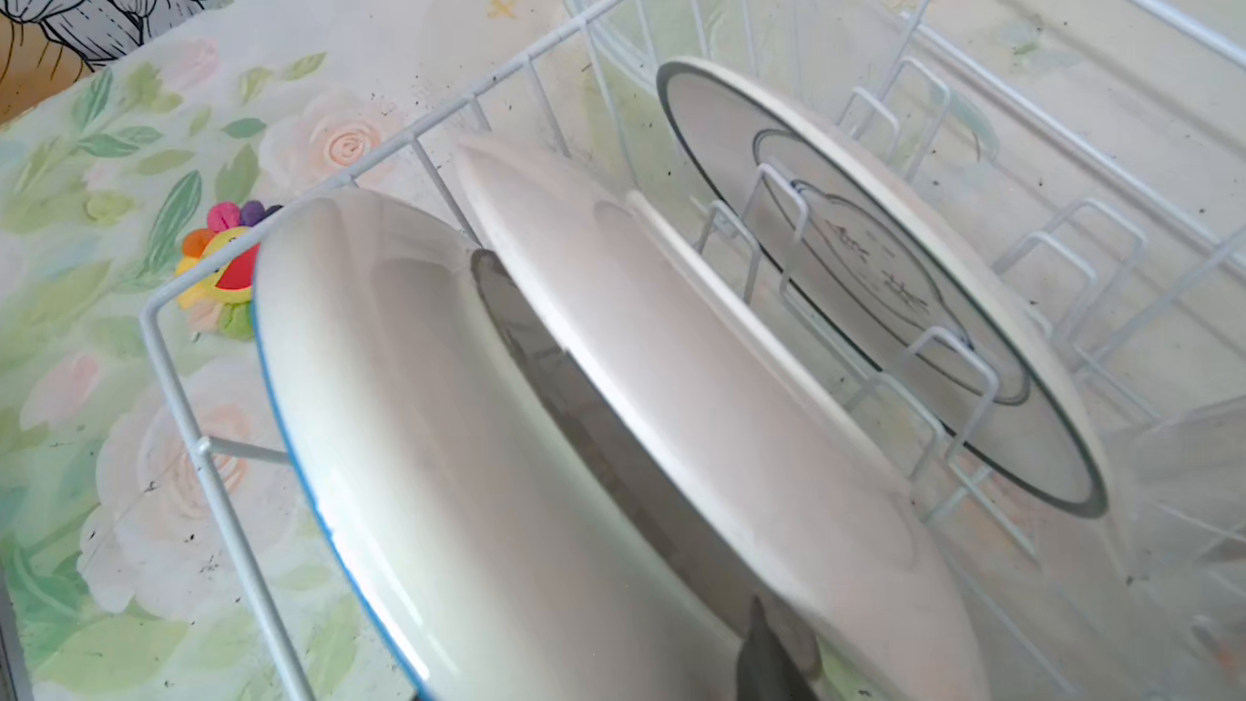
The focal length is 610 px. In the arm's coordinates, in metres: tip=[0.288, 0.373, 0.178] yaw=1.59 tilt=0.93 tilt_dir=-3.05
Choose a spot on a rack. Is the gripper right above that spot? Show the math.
Rack: at (1146, 276)
Going straight down, the gripper lands at: (602, 666)
Offset right in the image ≈ 0.241 m
Offset up in the image ≈ 0.143 m
Image right, in the arm's axes = (cos(yaw), sin(yaw)) = (cos(1.59), sin(1.59)) = (-0.019, 1.000)
Image up, in the arm's axes = (-sin(yaw), cos(yaw)) = (-1.000, -0.019)
Move = offset right × image right + offset up × image up = 0.241 × (-0.019, 1.000) + 0.143 × (-1.000, -0.019) = (-0.148, 0.238) m
New position = tip + move = (0.288, 0.373) + (-0.148, 0.238) = (0.140, 0.611) m
Length of the move = √((-0.148)² + 0.238²) = 0.280 m
Lined up (within 0.02 m)? 0.280 ≥ 0.02, so no
